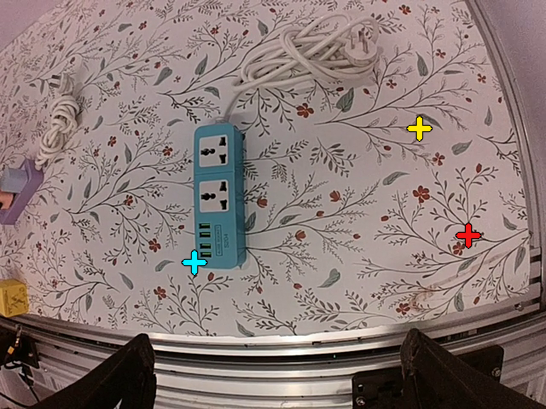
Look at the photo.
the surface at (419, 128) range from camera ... 297 millimeters
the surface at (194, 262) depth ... 340 millimeters
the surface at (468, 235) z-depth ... 280 millimeters
